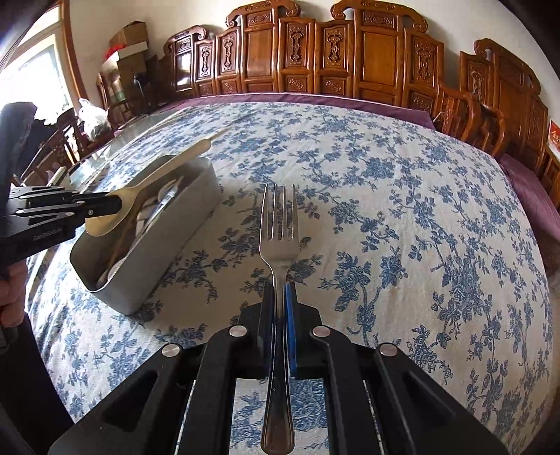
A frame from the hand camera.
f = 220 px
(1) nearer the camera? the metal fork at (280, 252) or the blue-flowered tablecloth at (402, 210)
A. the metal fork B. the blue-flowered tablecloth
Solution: A
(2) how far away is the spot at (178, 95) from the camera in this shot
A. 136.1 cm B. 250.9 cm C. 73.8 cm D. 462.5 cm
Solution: A
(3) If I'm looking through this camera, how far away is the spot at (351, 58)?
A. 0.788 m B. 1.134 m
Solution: A
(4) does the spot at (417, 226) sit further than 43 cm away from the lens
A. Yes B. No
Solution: B
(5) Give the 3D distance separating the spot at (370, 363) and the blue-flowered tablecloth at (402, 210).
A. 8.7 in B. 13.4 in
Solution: A
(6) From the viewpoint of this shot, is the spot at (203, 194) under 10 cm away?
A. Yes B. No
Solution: B
